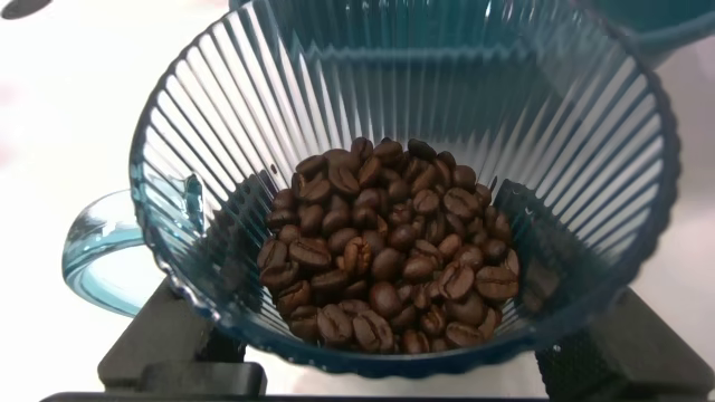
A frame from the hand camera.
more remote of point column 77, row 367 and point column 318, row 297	point column 77, row 367
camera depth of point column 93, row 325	0.169 m
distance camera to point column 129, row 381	0.063 m
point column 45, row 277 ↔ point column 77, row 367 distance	0.059 m
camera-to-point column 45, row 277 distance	0.187 m
